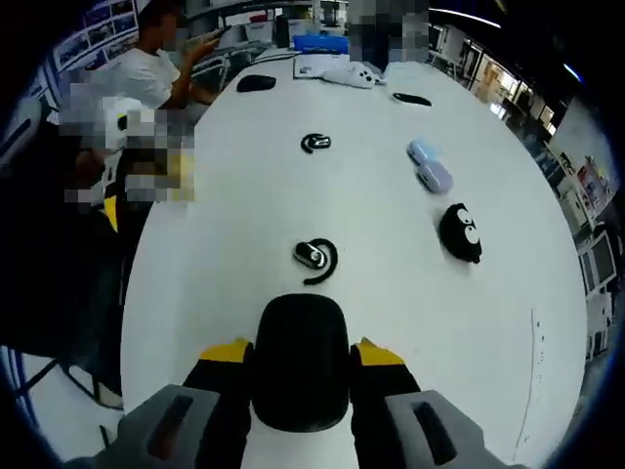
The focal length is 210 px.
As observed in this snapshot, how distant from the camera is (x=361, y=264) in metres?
0.198

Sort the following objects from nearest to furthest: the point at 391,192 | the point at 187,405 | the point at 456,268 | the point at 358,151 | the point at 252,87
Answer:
the point at 187,405, the point at 456,268, the point at 391,192, the point at 358,151, the point at 252,87

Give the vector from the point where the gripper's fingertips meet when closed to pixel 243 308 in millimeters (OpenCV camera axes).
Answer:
(-68, 1, 52)

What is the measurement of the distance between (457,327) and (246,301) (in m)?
0.223

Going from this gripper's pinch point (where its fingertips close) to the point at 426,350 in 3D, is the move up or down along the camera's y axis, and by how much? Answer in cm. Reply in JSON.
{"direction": "down", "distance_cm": 4.5}

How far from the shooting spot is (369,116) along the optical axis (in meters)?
0.321

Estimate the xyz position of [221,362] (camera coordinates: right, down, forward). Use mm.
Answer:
(-38, 52, 78)

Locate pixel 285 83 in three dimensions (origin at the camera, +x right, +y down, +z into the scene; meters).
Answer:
(-0.049, -0.416, 0.400)

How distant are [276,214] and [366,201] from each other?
0.344 ft

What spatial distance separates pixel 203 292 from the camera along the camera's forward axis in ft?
0.606

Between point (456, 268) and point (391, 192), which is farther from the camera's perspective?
point (391, 192)

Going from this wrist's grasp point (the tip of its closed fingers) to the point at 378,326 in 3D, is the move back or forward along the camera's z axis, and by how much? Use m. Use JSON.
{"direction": "forward", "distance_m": 0.044}

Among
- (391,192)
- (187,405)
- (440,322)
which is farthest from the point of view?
(391,192)

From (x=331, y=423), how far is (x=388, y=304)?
5.09 inches

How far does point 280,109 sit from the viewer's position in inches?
12.89

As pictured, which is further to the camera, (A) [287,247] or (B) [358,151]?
(B) [358,151]

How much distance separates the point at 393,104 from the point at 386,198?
31.7cm

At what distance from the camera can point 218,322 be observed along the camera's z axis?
0.173m

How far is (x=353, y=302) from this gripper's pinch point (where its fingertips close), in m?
0.064

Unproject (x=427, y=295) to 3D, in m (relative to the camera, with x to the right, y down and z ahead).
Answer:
(0.127, 0.050, 0.183)

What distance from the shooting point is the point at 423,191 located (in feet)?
0.795

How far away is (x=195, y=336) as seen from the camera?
16.6cm

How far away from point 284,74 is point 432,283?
0.625 meters

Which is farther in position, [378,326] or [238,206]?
[238,206]

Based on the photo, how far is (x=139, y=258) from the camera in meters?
0.199

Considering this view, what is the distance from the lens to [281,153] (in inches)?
10.50

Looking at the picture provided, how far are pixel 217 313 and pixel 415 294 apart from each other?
196 millimetres
